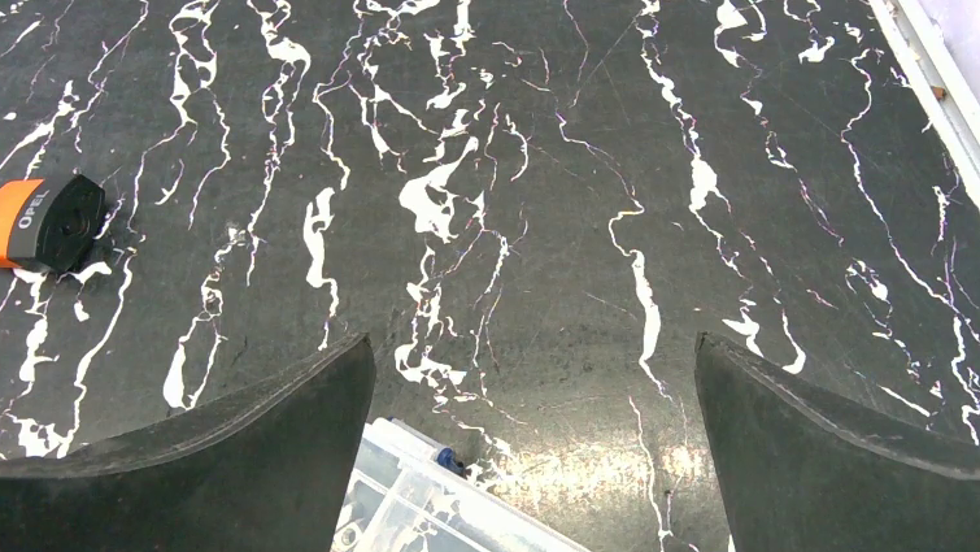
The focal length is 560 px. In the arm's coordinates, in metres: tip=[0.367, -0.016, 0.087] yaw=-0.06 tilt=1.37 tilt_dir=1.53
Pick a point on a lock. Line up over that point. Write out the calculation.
Lock: pixel (43, 209)
Spot straight below the gripper: (550, 414)
Offset right in the image ≈ -0.224 m
Offset up in the image ≈ 0.091 m
Image right, in the arm's axes = (cos(yaw), sin(yaw)) = (cos(-0.06), sin(-0.06)) = (0.998, -0.060)
Image up, in the arm's axes = (-sin(yaw), cos(yaw)) = (0.060, 0.998)
Move = offset right · image right + offset up · image up = -0.224 · (0.998, -0.060) + 0.091 · (0.060, 0.998) = (-0.218, 0.104) m
Target = tip + move = (0.367, -0.016) + (-0.218, 0.104) = (0.149, 0.088) m
Length of the move = √((-0.218)² + 0.104²) = 0.242 m
Lined up already (within 0.02 m)? 0.242 ≥ 0.02, so no
